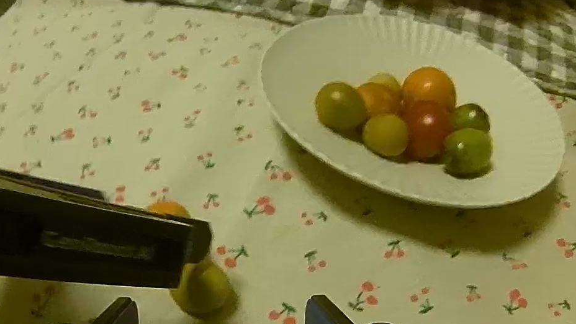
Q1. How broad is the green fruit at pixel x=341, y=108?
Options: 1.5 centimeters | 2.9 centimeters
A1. 2.9 centimeters

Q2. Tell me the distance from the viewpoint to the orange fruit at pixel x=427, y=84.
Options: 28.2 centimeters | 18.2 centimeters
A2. 28.2 centimeters

